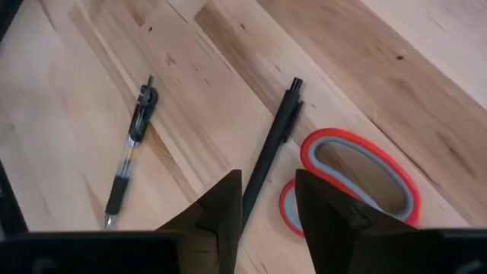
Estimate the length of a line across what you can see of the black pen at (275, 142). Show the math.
Physical size ≈ 10.9 cm
Opposite edges: (242, 225), (301, 79)
Size in pixels = √((301 − 242)² + (225 − 79)²) = 157 px
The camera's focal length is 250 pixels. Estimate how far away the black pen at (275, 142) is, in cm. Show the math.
Distance from the camera = focal length × physical size ÷ size in pixels = 250 × 10.9 ÷ 157 = 17.4 cm
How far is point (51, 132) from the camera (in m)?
0.276
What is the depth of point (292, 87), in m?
0.160
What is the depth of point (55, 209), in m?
0.272
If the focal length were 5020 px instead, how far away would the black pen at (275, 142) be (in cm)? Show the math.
Distance from the camera = focal length × physical size ÷ size in pixels = 5020 × 10.9 ÷ 157 = 348.5 cm
